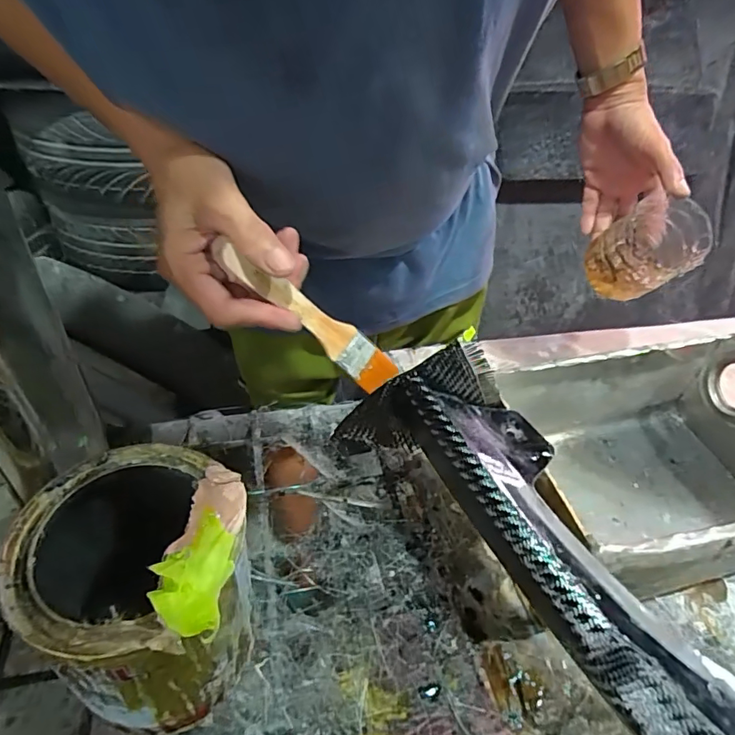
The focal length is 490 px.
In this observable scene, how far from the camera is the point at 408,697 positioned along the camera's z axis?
311 mm

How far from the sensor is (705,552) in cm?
28.4

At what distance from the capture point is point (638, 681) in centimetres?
21.4

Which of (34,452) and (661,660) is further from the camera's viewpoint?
(34,452)

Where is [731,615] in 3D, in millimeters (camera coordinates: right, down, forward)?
(264, 180, 358)

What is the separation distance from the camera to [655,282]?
46.6 cm

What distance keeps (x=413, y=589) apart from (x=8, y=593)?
0.814ft

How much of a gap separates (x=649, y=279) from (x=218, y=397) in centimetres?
84.4

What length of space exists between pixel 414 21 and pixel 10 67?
1.028 m

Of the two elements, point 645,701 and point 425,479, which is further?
point 425,479

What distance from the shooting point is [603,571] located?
0.800 feet

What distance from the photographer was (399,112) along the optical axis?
1.000ft

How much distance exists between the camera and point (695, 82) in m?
1.158

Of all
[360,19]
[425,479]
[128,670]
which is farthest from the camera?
[425,479]

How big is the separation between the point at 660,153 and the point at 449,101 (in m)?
0.261

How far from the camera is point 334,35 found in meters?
0.247

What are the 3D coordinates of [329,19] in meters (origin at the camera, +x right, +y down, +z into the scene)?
(-0.018, -0.168, 0.239)

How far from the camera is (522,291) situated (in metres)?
1.316

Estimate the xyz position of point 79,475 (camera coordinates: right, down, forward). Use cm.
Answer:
(-14.9, 5.6, 25.5)

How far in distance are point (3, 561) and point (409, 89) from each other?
32.1 cm

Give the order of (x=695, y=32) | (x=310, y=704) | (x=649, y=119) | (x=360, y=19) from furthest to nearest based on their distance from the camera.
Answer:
1. (x=695, y=32)
2. (x=649, y=119)
3. (x=310, y=704)
4. (x=360, y=19)

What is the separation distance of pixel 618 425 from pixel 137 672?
0.433m

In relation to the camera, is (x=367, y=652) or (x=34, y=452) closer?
(x=34, y=452)
